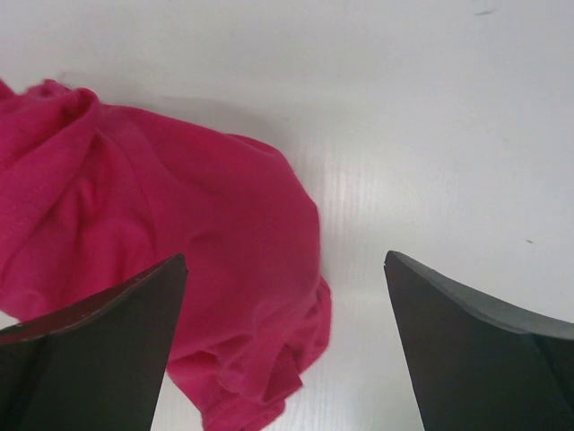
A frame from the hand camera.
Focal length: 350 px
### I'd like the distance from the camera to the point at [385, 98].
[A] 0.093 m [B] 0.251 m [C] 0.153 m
B

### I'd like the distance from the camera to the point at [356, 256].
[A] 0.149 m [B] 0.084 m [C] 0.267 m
C

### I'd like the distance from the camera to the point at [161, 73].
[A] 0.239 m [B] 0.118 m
A

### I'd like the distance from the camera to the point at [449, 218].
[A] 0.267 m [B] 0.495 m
A

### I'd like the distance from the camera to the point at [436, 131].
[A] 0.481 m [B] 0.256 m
B

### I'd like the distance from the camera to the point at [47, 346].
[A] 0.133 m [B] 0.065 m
B

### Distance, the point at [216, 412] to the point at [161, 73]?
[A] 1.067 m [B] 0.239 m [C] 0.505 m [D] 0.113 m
B

